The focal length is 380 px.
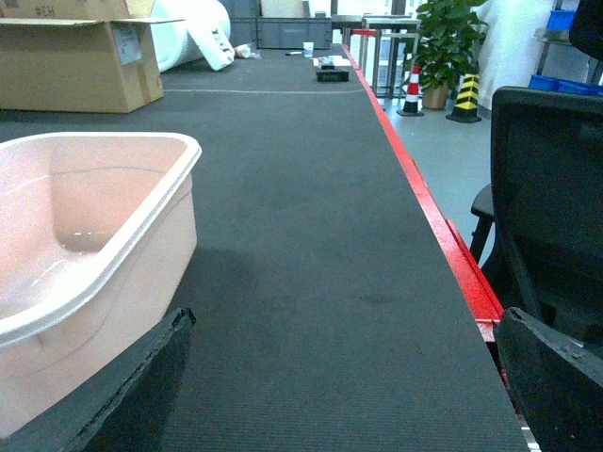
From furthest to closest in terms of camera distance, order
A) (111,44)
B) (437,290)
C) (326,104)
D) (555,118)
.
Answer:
(326,104) > (111,44) > (555,118) > (437,290)

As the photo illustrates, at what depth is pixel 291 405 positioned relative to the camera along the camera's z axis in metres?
0.319

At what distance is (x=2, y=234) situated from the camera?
417mm

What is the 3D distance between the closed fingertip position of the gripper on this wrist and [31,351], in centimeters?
20.0

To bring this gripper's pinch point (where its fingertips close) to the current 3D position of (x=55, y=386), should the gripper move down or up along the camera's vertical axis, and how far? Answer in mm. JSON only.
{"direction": "down", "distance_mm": 75}

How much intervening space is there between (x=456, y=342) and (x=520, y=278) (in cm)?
53.3

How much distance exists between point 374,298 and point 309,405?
153 millimetres

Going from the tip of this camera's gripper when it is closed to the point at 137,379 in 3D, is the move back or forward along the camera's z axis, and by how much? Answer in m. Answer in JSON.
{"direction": "back", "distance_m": 0.024}

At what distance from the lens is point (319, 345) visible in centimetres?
37.4

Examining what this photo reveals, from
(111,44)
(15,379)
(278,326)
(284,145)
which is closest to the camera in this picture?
(15,379)

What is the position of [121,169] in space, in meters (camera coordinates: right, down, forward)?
(-0.232, -0.081, 0.466)

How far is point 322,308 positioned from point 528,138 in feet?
1.742

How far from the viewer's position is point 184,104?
4.137ft

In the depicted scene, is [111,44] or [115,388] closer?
[115,388]

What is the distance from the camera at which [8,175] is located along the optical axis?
1.386 feet

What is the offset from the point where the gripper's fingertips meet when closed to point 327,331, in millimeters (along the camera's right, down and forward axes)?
(11, 79, 288)

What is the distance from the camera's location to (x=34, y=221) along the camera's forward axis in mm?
457

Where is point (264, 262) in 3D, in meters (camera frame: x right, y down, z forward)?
(-0.058, 0.037, 0.495)

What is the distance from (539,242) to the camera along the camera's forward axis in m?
0.794

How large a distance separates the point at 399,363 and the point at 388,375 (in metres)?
0.018

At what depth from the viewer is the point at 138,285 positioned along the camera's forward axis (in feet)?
1.030

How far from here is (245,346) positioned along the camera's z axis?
1.223 ft

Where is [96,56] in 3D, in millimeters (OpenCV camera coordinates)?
(-602, -504, 1064)

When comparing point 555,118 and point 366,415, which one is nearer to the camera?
point 366,415

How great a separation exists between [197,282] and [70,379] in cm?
21.7

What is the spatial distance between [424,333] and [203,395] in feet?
0.728
